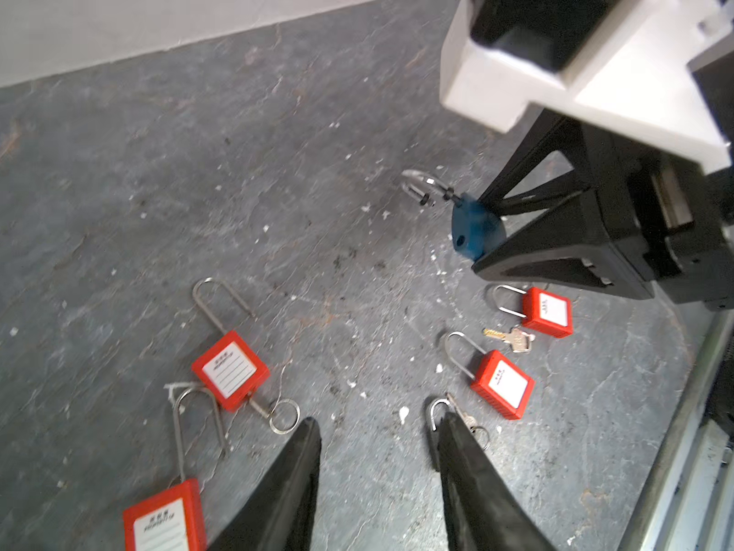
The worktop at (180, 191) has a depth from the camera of 32.6 cm.
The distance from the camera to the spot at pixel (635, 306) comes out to 36.3 cm.
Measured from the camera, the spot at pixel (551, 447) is 28.3 cm away.
